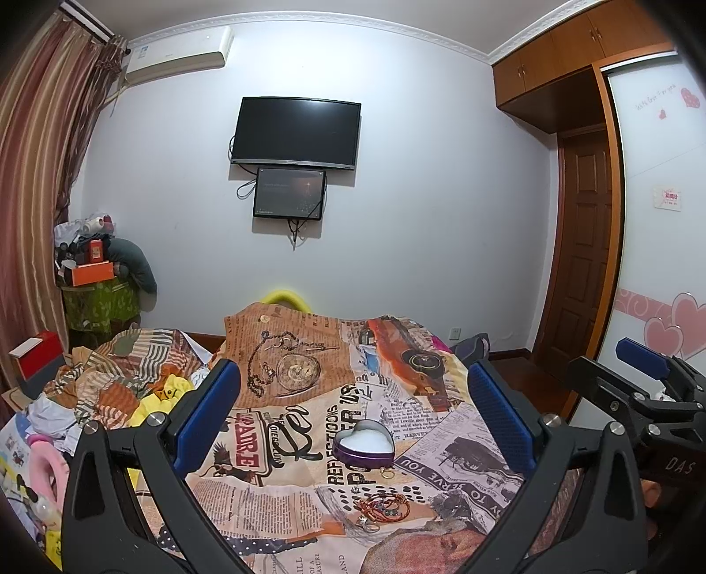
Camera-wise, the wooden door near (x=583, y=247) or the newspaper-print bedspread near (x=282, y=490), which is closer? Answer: the newspaper-print bedspread
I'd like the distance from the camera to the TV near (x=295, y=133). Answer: about 1.35m
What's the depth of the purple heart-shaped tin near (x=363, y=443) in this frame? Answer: about 0.39m
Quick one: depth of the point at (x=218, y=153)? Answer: about 1.35m
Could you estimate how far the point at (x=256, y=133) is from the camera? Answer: about 1.31m
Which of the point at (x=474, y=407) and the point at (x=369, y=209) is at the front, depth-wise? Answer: the point at (x=474, y=407)
